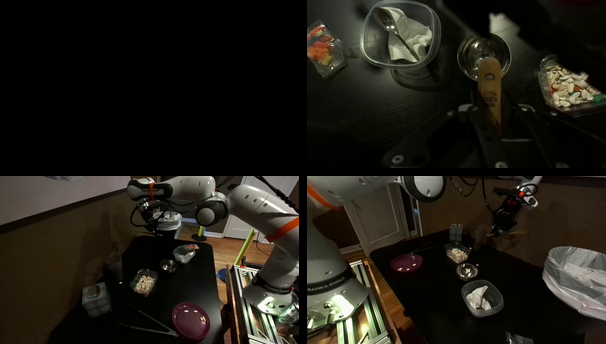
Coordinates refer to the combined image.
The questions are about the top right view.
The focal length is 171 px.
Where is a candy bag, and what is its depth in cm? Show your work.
Location: (321, 49)
Endpoints: (312, 62), (336, 37)
Apparent size = √((336 − 312)² + (62 − 37)²) = 35 px
Actual size ≈ 8.5 cm
Depth = focal length × actual size ÷ apparent size = 171 × 8.5 ÷ 35 = 41.5 cm
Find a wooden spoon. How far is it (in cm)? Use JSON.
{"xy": [490, 85], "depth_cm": 15.0}
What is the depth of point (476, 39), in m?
0.40
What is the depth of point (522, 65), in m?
0.45
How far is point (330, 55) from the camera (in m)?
0.44
